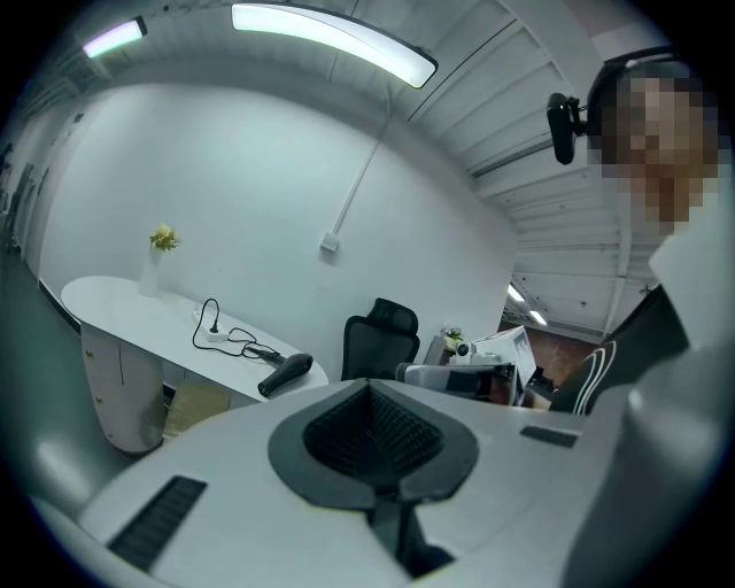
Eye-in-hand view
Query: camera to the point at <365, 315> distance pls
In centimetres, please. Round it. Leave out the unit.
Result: 111
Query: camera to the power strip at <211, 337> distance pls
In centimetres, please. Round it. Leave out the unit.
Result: 51
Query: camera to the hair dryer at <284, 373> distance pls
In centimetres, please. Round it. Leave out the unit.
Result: 49
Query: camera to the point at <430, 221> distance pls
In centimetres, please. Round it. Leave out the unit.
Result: 124
